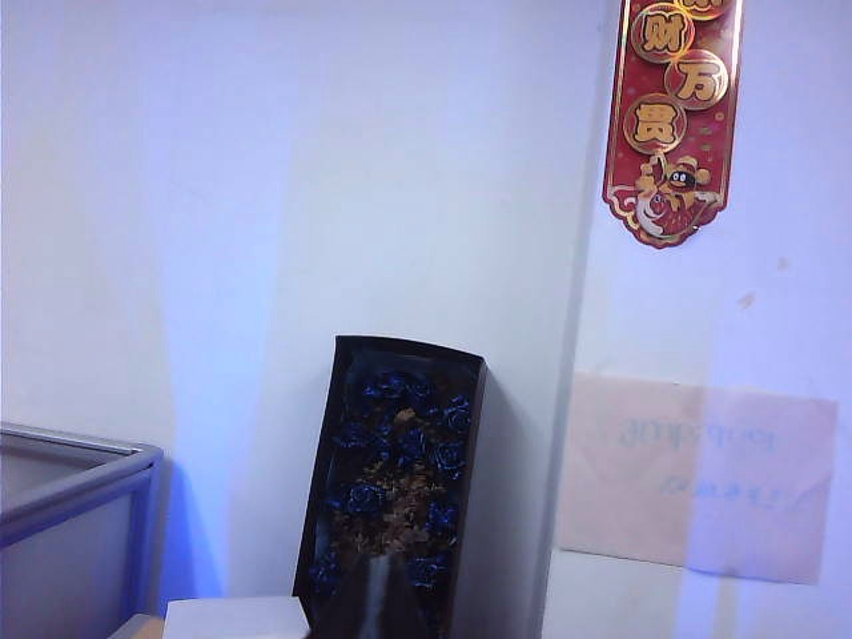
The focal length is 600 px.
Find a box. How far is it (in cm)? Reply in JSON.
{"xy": [401, 422], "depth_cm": 88.1}
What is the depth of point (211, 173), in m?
1.000
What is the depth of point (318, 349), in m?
0.976
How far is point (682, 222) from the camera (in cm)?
71.6
